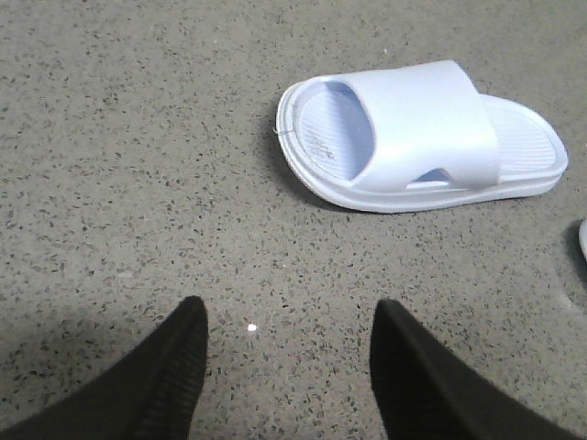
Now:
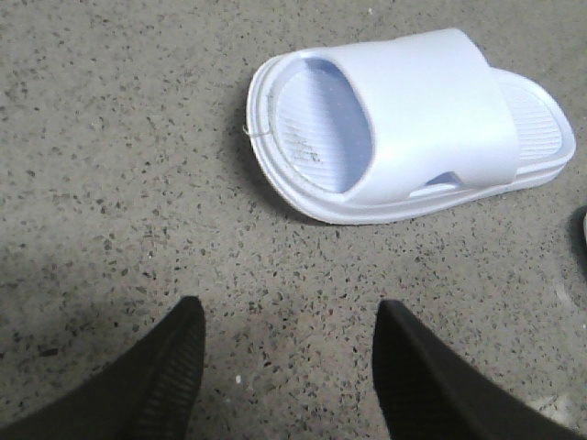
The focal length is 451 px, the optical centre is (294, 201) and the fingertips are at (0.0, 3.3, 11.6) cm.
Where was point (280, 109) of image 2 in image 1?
[303, 117]
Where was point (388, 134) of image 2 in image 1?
[388, 136]
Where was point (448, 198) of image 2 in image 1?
[445, 196]
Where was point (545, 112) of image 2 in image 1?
[541, 134]
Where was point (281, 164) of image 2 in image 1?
[300, 154]
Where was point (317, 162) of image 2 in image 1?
[331, 159]
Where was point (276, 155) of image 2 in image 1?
[297, 147]
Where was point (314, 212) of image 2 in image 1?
[326, 194]
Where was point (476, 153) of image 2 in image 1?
[461, 152]
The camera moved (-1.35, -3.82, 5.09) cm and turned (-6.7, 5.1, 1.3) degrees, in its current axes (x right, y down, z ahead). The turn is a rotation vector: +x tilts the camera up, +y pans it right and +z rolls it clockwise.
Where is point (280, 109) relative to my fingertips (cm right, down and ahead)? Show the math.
Match in image 1: (303, 117)
Lens distortion: small
With the camera's turn undone = (303, 117) rotated by (6.7, -5.1, -1.3) degrees = (260, 61)
Parallax in y = 61 - 109 = -48 px
Pixels from centre = 61 - 201 = -140 px
Depth = (focal length × move down - pixels from centre × move ahead) / parallax = (451 × (-3.82) - (-140) × 5.09) / (-48) = (-1722.82 - (-712.6)) / (-48) = -1010.22 / (-48) = 21.0 cm
Right of the camera = (x - centre x) × depth / focal length = (280 - 294) × 21.0 / 451 = -0.7 cm
Down from the camera = (y - centre y) × depth / focal length = (109 - 201) × 21.0 / 451 = -4.3 cm
From the fingertips = (right, down, depth) - fingertips = (-0.7, -4.3, 21.0) - (0.0, 3.3, 11.6) = (-0.7, -7.6, 9.4) cm
If I closed now, would that point be between the fingertips? no
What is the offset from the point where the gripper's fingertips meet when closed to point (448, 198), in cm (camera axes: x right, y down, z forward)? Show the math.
Match in image 1: (445, 196)
Lens distortion: small
With the camera's turn undone = (445, 196) rotated by (6.7, -5.1, -1.3) degrees = (402, 141)
Parallax in y = 141 - 198 = -57 px
Pixels from centre = 141 - 201 = -60 px
Depth = (focal length × move down - pixels from centre × move ahead) / parallax = (451 × (-3.82) - (-60) × 5.09) / (-57) = (-1722.82 - (-305.4)) / (-57) = -1417.42 / (-57) = 24.9 cm
Right of the camera = (x - centre x) × depth / focal length = (448 - 294) × 24.9 / 451 = 8.5 cm
Down from the camera = (y - centre y) × depth / focal length = (198 - 201) × 24.9 / 451 = -0.2 cm
From the fingertips = (right, down, depth) - fingertips = (8.5, -0.2, 24.9) - (0.0, 3.3, 11.6) = (8.5, -3.5, 13.3) cm
If I closed now, would that point be between the fingertips? no
